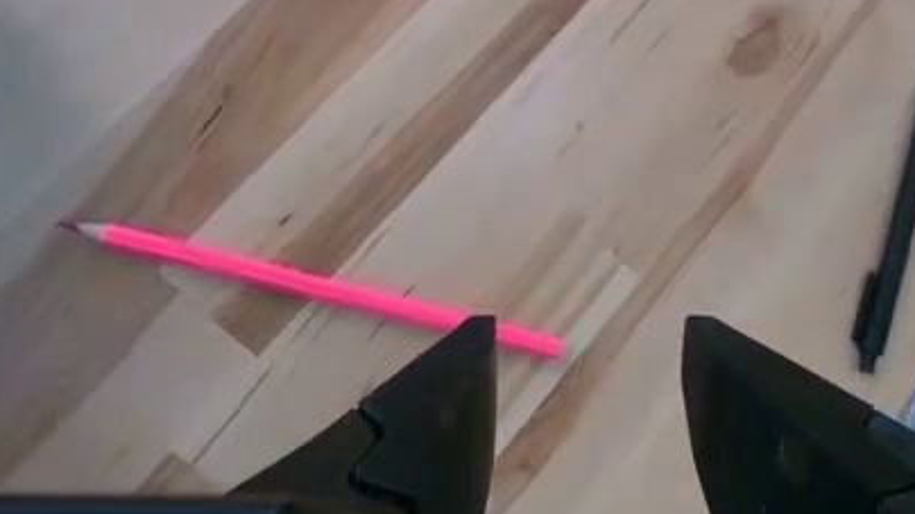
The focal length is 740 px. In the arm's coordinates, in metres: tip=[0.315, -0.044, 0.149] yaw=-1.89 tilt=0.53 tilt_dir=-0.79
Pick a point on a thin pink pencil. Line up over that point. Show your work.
Thin pink pencil: pixel (306, 284)
Spot straight below the gripper: (449, 331)
Error right in the image ≈ -0.050 m
Error up in the image ≈ 0.016 m
Image right, in the arm's axes = (cos(yaw), sin(yaw)) = (cos(-1.89), sin(-1.89)) = (-0.314, -0.949)
Image up, in the arm's axes = (-sin(yaw), cos(yaw)) = (0.949, -0.314)
Move = error right × image right + error up × image up = -0.050 × (-0.314, -0.949) + 0.016 × (0.949, -0.314) = (0.031, 0.042) m
New position = tip + move = (0.315, -0.044) + (0.031, 0.042) = (0.346, -0.002) m
Length of the move = √(0.031² + 0.042²) = 0.052 m
Lined up before the move (within 0.02 m)? 0.052 ≥ 0.02, so no
